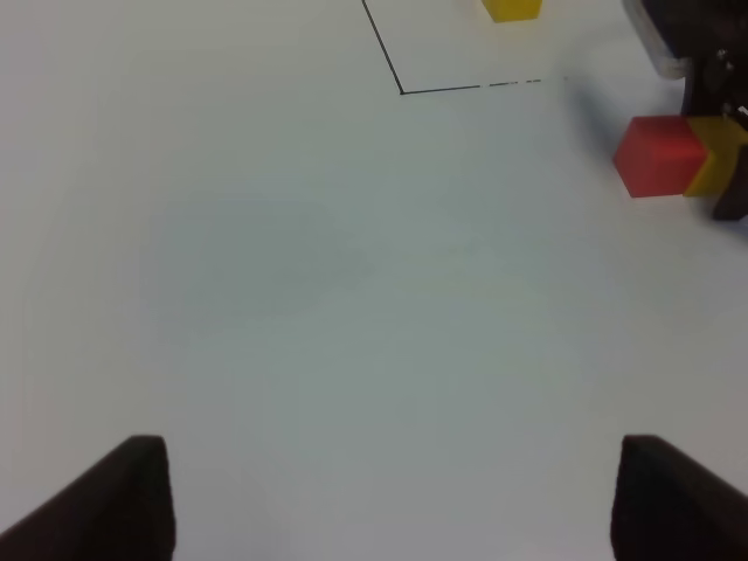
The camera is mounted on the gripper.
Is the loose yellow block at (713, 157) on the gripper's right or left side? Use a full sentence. To bring the tool in line with the loose yellow block at (713, 157), nudge it right.
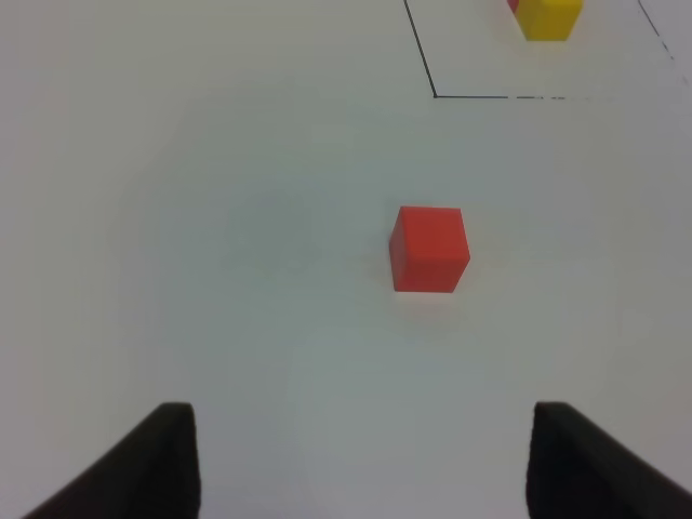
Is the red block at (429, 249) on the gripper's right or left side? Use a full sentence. To bring the tool in line with the red block at (429, 249), nudge it right.
